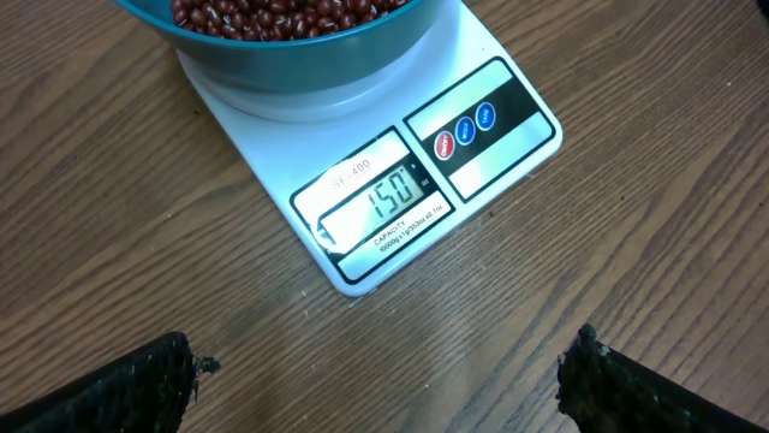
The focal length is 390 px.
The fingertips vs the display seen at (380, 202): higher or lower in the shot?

lower

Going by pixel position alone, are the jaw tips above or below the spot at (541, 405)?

above

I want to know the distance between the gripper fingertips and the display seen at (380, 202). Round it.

5in

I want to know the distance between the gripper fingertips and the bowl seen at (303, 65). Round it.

4in

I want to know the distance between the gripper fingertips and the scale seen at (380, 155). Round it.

5in

